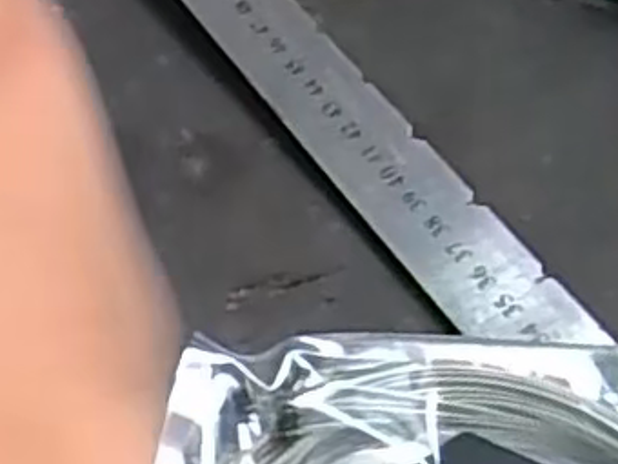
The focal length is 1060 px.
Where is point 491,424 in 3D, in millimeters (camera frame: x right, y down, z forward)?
(43, 45, 253)

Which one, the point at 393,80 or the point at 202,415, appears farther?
the point at 393,80

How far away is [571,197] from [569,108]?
1.39 inches

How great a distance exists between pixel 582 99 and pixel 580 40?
27mm

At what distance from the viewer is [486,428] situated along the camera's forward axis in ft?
0.828

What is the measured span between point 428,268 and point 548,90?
83 millimetres

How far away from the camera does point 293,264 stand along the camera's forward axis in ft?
0.954

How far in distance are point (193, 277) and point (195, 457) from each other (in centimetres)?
5.5

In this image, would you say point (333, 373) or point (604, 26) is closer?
point (333, 373)

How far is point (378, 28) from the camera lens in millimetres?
349

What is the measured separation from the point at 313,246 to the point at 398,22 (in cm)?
9.8

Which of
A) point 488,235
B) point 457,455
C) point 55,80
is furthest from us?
point 488,235

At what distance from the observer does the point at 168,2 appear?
0.346 metres

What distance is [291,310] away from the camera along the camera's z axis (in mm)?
283

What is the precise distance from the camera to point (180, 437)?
25.2 centimetres

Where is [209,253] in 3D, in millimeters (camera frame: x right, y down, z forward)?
(-27, 6, 291)

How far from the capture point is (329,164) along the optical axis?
304 mm

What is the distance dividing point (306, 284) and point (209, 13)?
10.3 centimetres

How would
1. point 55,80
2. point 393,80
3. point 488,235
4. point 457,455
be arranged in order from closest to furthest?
point 55,80
point 457,455
point 488,235
point 393,80

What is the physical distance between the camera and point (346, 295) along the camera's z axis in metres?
0.286

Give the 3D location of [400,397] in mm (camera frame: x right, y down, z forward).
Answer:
(22, 40, 258)

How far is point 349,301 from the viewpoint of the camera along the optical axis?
0.934ft

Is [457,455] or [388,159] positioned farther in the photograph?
[388,159]
